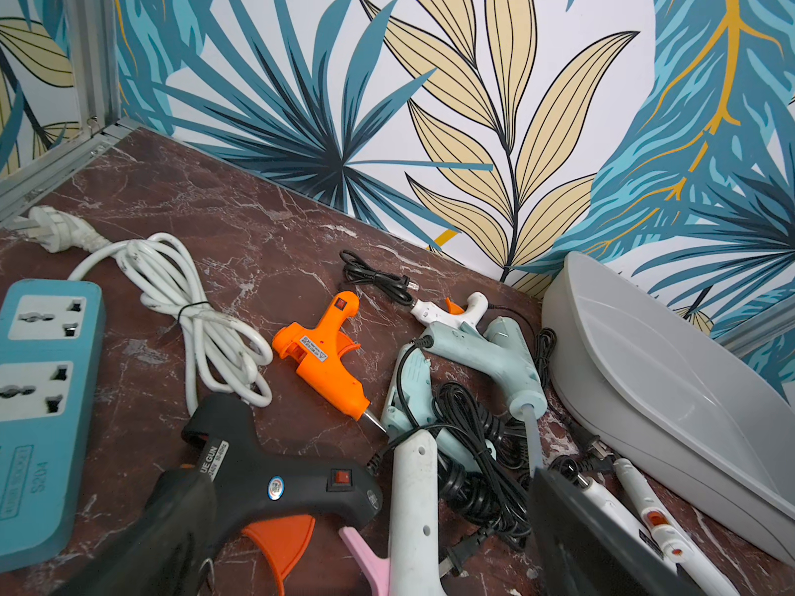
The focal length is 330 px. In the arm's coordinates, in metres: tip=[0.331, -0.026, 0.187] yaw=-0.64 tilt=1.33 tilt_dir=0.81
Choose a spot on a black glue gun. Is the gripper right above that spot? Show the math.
Black glue gun: pixel (244, 485)
Spot straight below the gripper: (240, 590)
Offset right in the picture ≈ -0.017 m
Offset up in the picture ≈ 0.041 m
Picture right, in the arm's axes = (cos(yaw), sin(yaw)) = (cos(-0.64), sin(-0.64)) = (0.802, -0.597)
Picture up, in the arm's axes = (-sin(yaw), cos(yaw)) = (0.597, 0.802)
Move = offset right × picture right + offset up × picture up = -0.017 × (0.802, -0.597) + 0.041 × (0.597, 0.802) = (0.011, 0.043) m
Goal = tip + move = (0.331, -0.026) + (0.011, 0.043) = (0.342, 0.017) m
Length of the move = √(0.011² + 0.043²) = 0.044 m
Lined up (within 0.02 m)? 0.044 ≥ 0.02, so no
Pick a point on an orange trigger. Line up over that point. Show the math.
Orange trigger: pixel (280, 537)
Spot straight below the gripper: (240, 590)
Offset right in the picture ≈ 0.014 m
Offset up in the picture ≈ 0.023 m
Picture right, in the arm's axes = (cos(yaw), sin(yaw)) = (cos(-0.64), sin(-0.64)) = (0.802, -0.597)
Picture up, in the arm's axes = (-sin(yaw), cos(yaw)) = (0.597, 0.802)
Move = offset right × picture right + offset up × picture up = 0.014 × (0.802, -0.597) + 0.023 × (0.597, 0.802) = (0.025, 0.010) m
Goal = tip + move = (0.331, -0.026) + (0.025, 0.010) = (0.356, -0.016) m
Length of the move = √(0.025² + 0.010²) = 0.027 m
Lined up before moving (within 0.02 m)? 0.027 ≥ 0.02, so no
